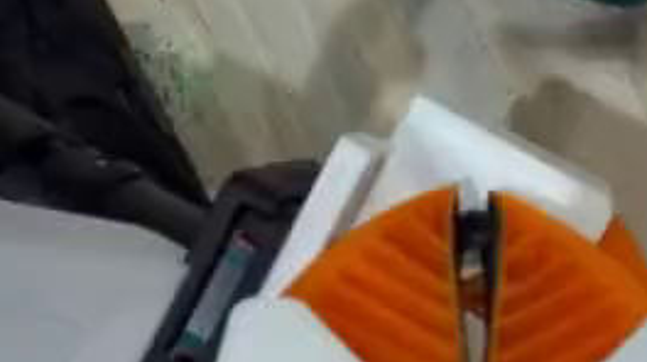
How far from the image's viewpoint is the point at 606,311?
0.136 meters

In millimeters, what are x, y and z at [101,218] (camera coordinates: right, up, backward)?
(-52, -9, -226)

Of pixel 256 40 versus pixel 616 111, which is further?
pixel 256 40

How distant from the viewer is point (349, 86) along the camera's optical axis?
1.287 ft

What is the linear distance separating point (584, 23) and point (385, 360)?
0.252 m

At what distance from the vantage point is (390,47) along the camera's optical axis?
0.382m

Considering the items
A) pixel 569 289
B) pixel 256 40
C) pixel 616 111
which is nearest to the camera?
pixel 569 289

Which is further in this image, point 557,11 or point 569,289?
point 557,11

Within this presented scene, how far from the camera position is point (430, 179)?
8.34 inches

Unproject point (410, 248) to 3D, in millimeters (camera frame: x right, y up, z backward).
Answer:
(16, -12, -160)

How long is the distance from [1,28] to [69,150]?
225 millimetres

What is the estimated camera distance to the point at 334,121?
15.63 inches

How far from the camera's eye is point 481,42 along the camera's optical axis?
36.7 cm

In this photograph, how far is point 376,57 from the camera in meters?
0.386

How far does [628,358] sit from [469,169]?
91mm

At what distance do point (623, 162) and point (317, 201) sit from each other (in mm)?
199

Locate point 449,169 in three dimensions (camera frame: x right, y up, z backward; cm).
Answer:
(3.0, 0.3, -21.1)

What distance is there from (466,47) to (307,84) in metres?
0.074

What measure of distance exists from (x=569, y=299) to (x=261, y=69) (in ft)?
0.927

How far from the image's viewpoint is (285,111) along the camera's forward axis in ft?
1.330

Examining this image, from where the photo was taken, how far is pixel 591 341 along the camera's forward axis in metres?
0.132

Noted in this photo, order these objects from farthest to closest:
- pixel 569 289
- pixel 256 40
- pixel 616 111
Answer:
pixel 256 40 → pixel 616 111 → pixel 569 289
